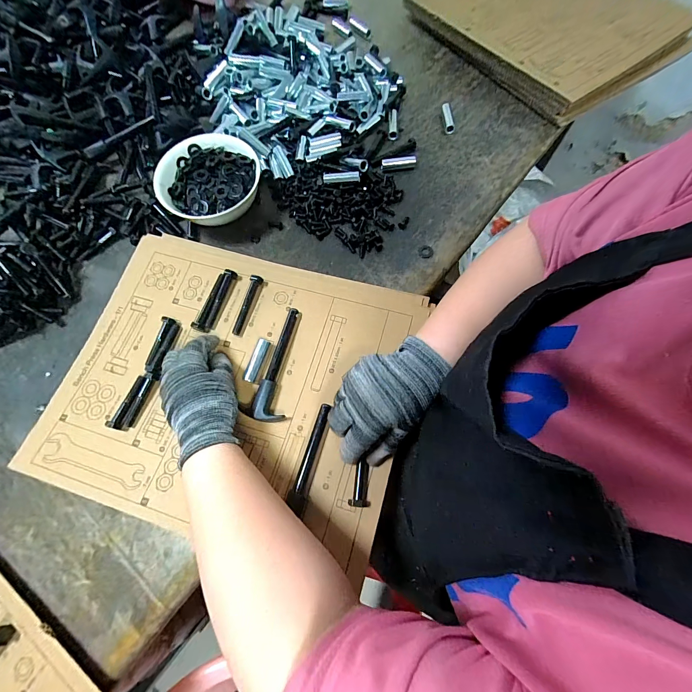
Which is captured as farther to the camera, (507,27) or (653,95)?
(653,95)

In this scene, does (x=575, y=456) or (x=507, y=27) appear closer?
(x=575, y=456)

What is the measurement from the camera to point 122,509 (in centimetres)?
32.0

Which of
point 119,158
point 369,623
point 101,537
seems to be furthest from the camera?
point 119,158

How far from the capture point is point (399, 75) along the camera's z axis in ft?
1.770

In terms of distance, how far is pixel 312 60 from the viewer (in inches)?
22.43

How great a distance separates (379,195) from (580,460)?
41.4cm

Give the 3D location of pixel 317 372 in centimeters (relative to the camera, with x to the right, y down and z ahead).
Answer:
(-3.2, 3.0, 36.1)

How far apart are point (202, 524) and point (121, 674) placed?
0.204 m

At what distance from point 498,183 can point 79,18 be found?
2.498ft

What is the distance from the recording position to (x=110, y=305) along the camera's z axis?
0.404 metres

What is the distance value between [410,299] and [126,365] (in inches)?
13.54

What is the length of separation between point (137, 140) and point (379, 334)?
509 millimetres

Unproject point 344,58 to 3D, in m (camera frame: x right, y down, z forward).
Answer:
(-0.002, -0.489, 0.547)

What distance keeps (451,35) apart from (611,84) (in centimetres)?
27.9

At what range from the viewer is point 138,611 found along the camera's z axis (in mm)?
306

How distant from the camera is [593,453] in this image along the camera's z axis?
5.78 inches

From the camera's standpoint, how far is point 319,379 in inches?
14.08

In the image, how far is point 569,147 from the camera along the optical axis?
2.922 ft

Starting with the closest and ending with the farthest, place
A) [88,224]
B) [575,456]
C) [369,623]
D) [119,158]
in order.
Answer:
[575,456]
[369,623]
[88,224]
[119,158]

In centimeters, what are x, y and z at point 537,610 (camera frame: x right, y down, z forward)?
(7.6, 10.6, 12.8)

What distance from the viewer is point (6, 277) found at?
38.5cm

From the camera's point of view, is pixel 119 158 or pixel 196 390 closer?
pixel 196 390
